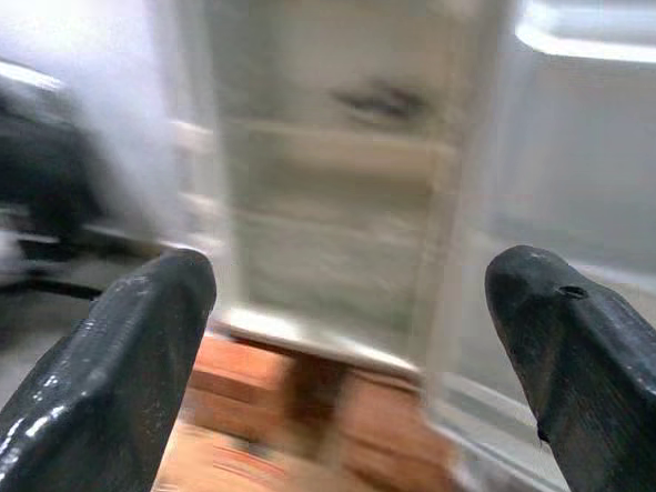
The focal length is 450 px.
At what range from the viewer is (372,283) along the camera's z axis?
0.834m

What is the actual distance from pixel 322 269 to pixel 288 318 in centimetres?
12.0

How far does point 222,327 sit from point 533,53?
0.699 metres

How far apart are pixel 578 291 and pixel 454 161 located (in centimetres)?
45.0

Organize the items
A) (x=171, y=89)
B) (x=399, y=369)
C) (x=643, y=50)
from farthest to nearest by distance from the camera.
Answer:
(x=399, y=369) → (x=171, y=89) → (x=643, y=50)

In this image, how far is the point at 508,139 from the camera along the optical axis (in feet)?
1.432

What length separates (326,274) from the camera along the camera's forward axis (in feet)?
2.775

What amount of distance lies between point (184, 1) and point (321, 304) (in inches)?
21.98

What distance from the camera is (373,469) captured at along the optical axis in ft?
2.702

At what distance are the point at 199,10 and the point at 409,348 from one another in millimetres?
634

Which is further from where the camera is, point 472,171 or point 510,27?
point 472,171

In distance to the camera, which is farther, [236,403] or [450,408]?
[236,403]

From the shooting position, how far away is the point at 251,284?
2.939ft

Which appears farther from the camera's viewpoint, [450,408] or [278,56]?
[278,56]

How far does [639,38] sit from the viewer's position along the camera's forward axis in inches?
12.03

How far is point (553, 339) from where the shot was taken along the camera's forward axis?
7.6 centimetres

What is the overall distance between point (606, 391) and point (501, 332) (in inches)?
1.29

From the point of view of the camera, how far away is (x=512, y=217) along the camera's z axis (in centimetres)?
46.1

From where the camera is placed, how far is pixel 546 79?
0.375 meters

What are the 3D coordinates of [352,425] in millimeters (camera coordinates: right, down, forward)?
(42, 312, 780)

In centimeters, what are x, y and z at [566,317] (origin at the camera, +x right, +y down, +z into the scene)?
(3.8, 1.1, 7.3)

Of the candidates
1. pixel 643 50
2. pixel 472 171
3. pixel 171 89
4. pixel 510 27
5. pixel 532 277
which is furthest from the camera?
pixel 171 89

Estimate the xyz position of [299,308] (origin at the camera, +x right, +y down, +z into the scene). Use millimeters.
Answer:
(-57, 123, 887)
